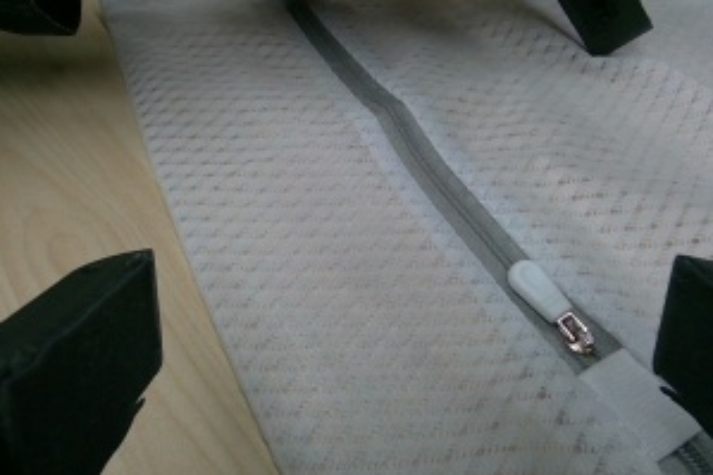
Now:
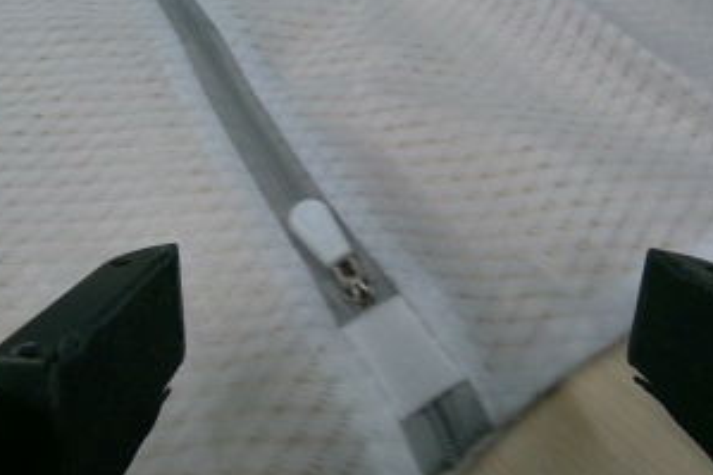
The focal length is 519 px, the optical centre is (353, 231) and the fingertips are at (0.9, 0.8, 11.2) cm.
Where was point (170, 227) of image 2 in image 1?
[394, 279]
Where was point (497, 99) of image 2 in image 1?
[663, 175]
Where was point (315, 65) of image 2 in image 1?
[495, 139]
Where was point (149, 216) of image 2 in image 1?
[373, 268]
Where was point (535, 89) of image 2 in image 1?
[696, 169]
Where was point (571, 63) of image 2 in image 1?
out of view
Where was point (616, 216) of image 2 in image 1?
out of view
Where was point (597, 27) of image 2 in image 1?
out of view
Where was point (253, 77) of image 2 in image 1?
[442, 148]
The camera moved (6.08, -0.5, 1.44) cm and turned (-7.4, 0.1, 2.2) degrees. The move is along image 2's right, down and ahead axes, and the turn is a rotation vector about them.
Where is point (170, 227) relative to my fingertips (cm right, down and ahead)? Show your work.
In image 1: (394, 279)
Lens distortion: small
With the camera's turn undone = (394, 279) rotated by (7.4, -0.1, -2.2) degrees = (393, 210)
Parallax in x = 393 − 170 = 223 px
Pixels from centre = 393 − 353 = 40 px
Depth = (focal length × move right − pixels from centre × move ahead) / parallax = (519 × 6.08 − 40 × 1.44) / 223 = (3155.52 − 57.6) / 223 = 3097.92 / 223 = 13.9 cm
Right of the camera = (x − centre x) × depth / focal length = (170 − 353) × 13.9 / 519 = -4.9 cm
Down from the camera = (y − centre y) × depth / focal length = (227 − 231) × 13.9 / 519 = -0.1 cm
Offset = (right, down, depth) − fingertips = (-4.9, -0.1, 13.9) − (0.9, 0.8, 11.2) = (-5.8, -0.9, 2.7) cm
If I closed now, would that point be between the fingertips? no
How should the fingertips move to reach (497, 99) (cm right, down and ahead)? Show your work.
In image 1: (663, 175)
Lens distortion: small
With the camera's turn undone = (663, 175) rotated by (7.4, -0.1, -2.2) degrees = (666, 94)
Parallax in x = 666 − 497 = 169 px
Pixels from centre = 666 − 353 = 313 px
Depth = (focal length × move right − pixels from centre × move ahead) / parallax = (519 × 6.08 − 313 × 1.44) / 169 = (3155.52 − 450.72) / 169 = 2704.8 / 169 = 16.0 cm
Right of the camera = (x − centre x) × depth / focal length = (497 − 353) × 16.0 / 519 = 4.4 cm
Down from the camera = (y − centre y) × depth / focal length = (99 − 231) × 16.0 / 519 = -4.1 cm
Offset = (right, down, depth) − fingertips = (4.4, -4.1, 16.0) − (0.9, 0.8, 11.2) = (3.5, -4.9, 4.8) cm
If I closed now, would that point be between the fingertips? no
